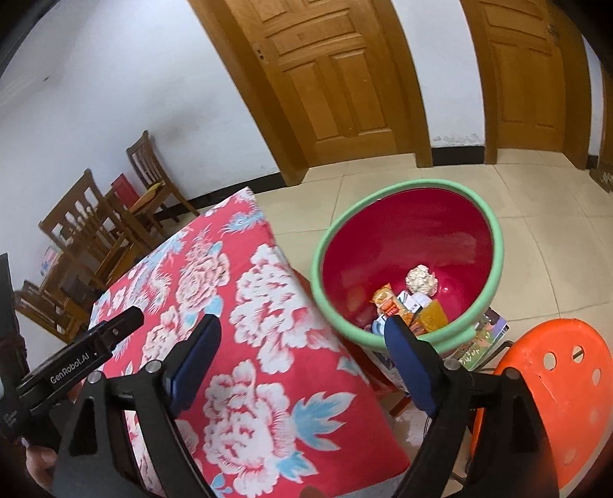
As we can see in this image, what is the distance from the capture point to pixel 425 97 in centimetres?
89.3

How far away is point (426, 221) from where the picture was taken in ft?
1.147

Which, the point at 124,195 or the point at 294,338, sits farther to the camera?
the point at 124,195

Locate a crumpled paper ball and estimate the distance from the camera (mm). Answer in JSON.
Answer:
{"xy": [422, 279], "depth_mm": 429}

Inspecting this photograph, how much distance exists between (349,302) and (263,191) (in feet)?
4.926

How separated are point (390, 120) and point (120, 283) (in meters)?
1.573

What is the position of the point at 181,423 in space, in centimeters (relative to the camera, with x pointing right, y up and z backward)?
(-13.8, -19.0, -18.6)

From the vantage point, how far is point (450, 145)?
1049mm

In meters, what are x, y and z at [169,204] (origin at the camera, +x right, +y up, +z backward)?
(-1.342, 0.494, -2.032)

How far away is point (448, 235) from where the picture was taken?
339 mm

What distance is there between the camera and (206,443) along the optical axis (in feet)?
0.539

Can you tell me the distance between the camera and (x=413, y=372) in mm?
74

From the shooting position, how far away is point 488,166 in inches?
39.57

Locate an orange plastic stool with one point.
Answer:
(552, 402)

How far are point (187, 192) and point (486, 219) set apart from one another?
7.165 ft

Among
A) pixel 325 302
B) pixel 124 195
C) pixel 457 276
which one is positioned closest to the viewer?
pixel 325 302

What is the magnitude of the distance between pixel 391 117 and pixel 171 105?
59.48 inches

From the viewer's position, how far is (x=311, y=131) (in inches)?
57.31

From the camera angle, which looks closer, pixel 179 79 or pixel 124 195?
pixel 179 79

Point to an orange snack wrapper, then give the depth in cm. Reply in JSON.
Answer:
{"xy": [389, 302], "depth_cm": 40.6}
